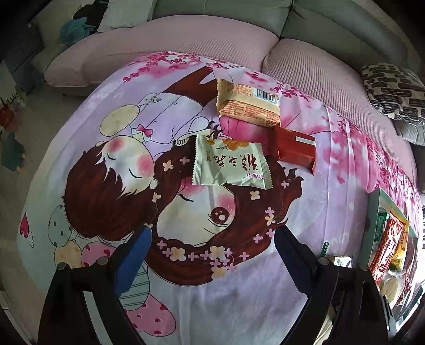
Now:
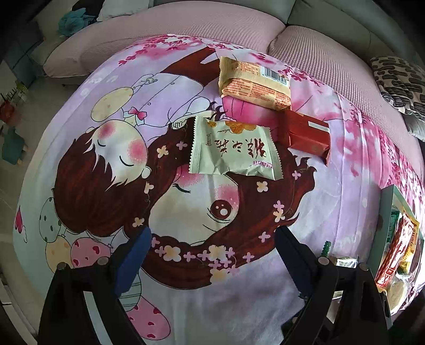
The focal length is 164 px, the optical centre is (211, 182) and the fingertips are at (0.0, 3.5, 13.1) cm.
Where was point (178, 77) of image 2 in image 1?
[179, 97]
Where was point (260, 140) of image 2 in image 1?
[253, 155]
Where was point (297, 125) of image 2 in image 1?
[285, 140]
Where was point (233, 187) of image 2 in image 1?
[230, 196]
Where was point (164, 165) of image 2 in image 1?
[169, 177]
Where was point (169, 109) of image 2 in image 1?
[173, 127]
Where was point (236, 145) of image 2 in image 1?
[232, 160]
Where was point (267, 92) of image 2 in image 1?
[259, 112]
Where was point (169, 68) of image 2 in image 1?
[171, 87]
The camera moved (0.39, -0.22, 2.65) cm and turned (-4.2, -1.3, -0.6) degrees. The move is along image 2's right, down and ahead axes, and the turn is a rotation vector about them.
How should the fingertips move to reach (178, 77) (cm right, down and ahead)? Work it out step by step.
Match in image 1: (179, 97)
Lens distortion: too large to triangulate
Estimated depth ≈ 19.0 cm
Right of the camera ≈ -4.7 cm
Down from the camera ≈ -14.6 cm
From the fingertips = (right, down, depth) − fingertips = (-4.7, -14.6, 19.0) − (0.0, 3.5, 13.1) = (-4.7, -18.1, 5.9) cm
Between the fingers? no
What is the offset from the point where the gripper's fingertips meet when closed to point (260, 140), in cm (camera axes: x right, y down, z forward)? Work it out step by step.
Match in image 1: (253, 155)
Lens distortion: small
With the camera's turn undone = (253, 155) rotated by (4.2, 1.3, 0.6) degrees = (258, 143)
Disparity in y = 143 − 140 = 3 px, too small to triangulate
Estimated depth ≈ 15.4 cm
Right of the camera ≈ 4.9 cm
Down from the camera ≈ -4.2 cm
From the fingertips = (right, down, depth) − fingertips = (4.9, -4.2, 15.4) − (0.0, 3.5, 13.1) = (4.9, -7.7, 2.3) cm
Between the fingers? no
